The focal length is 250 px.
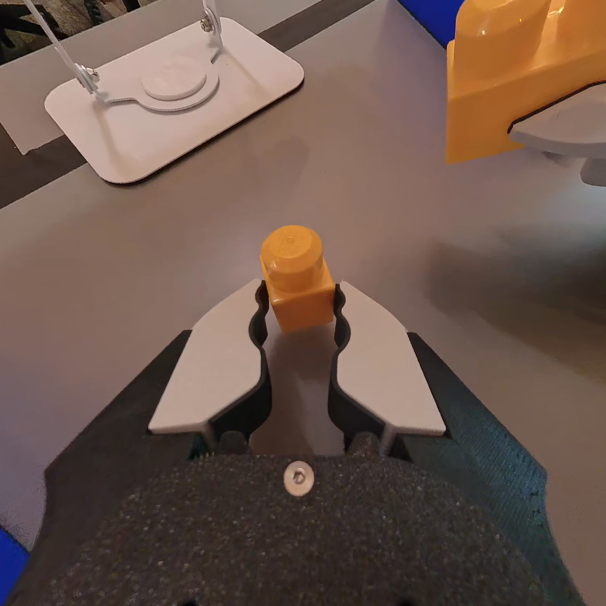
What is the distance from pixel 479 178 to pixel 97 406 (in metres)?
0.33

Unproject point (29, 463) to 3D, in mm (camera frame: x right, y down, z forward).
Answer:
(-158, 93, 147)

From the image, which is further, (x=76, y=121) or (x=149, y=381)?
(x=76, y=121)

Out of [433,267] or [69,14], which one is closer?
[433,267]

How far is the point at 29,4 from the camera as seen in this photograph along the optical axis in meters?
0.18

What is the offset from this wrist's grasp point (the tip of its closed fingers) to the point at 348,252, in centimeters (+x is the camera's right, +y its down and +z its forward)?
(3.6, -2.9, 5.0)

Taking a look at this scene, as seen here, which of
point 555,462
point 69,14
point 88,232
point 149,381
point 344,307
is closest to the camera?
point 149,381

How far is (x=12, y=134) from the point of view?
0.793 feet

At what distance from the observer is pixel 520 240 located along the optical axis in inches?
7.62

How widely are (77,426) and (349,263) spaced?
8.05 inches

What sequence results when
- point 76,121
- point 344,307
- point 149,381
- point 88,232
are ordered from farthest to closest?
point 76,121 → point 88,232 → point 344,307 → point 149,381

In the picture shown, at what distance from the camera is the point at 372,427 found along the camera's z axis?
2.56 inches

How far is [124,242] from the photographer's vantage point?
0.20m

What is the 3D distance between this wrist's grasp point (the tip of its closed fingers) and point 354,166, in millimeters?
144

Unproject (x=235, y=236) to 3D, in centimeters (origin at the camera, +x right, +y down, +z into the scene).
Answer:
(-5.3, -5.2, 20.0)

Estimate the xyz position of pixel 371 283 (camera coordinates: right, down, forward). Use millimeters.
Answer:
(49, -14, 184)

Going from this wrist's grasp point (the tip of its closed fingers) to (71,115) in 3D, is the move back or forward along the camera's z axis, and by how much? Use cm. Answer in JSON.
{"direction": "forward", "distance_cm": 10.1}

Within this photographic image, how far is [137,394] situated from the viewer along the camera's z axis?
68 millimetres

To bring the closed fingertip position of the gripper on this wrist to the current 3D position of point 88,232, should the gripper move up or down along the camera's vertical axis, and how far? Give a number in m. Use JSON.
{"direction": "up", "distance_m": 0.047}

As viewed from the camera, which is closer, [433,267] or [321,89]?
[433,267]

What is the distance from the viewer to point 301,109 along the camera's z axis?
0.25 meters

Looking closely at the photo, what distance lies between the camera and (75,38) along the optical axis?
0.29 m

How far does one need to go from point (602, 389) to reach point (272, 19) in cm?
47.3

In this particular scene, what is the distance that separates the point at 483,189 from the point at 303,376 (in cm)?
21.2

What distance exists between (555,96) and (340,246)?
124 mm

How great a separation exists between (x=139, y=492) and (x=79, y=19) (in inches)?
107.70

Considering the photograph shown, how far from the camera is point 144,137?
0.763 ft
